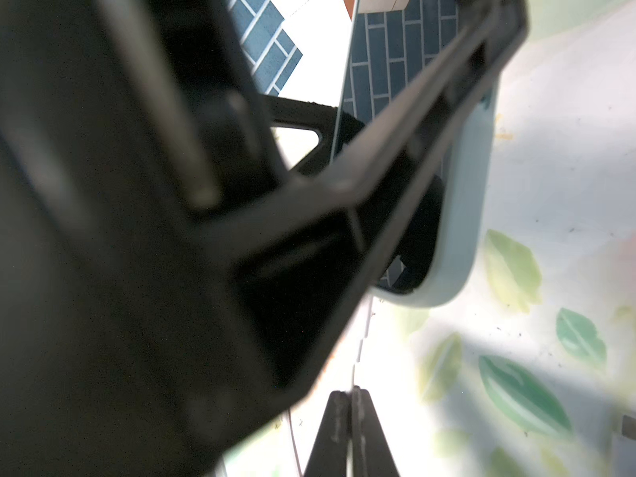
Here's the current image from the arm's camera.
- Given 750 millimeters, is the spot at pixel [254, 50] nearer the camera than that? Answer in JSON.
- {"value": true}
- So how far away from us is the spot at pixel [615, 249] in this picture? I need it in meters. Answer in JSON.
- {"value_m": 0.101}
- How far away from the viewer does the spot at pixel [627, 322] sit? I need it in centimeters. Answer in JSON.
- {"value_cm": 9.0}
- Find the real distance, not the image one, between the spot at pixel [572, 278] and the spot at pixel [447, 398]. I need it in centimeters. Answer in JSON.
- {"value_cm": 7.5}
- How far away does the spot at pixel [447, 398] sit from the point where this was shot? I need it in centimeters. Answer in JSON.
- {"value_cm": 12.1}
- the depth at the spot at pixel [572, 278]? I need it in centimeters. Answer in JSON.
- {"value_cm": 10.7}
